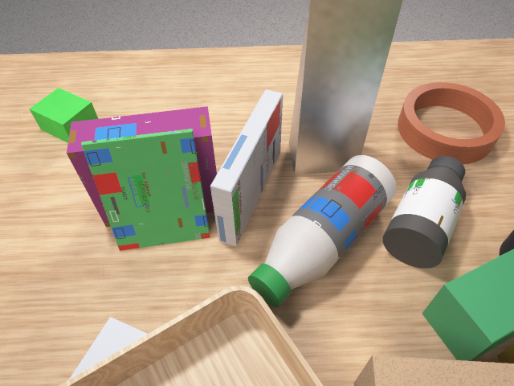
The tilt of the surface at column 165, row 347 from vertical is 0 deg.
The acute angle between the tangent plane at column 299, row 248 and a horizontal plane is 24 deg.
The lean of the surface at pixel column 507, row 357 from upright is 0 deg.
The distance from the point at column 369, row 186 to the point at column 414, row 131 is 0.115 m.
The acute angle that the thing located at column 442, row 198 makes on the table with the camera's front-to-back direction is 33 deg.
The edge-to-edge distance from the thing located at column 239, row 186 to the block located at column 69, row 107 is 0.179 m.
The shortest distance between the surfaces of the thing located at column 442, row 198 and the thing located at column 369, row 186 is 0.007 m.
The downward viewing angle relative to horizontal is 52 deg.
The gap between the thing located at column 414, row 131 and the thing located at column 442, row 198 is 0.029 m.
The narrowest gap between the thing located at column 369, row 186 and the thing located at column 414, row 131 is 0.080 m.
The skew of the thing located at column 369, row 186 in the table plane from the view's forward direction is 43 deg.
